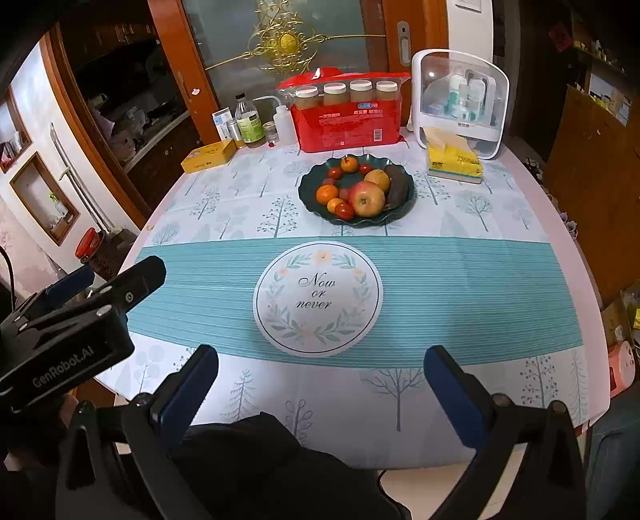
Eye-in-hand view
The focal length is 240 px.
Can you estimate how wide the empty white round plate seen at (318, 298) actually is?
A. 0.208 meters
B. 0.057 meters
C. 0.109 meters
A.
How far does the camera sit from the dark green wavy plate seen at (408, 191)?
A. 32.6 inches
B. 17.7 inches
B.
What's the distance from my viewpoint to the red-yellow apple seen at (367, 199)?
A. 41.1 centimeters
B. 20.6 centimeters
A.
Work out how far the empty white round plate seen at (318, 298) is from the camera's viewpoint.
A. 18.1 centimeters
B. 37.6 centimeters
B.
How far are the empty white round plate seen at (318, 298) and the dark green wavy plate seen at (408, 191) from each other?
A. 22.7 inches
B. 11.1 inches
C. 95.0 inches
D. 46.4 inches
B.
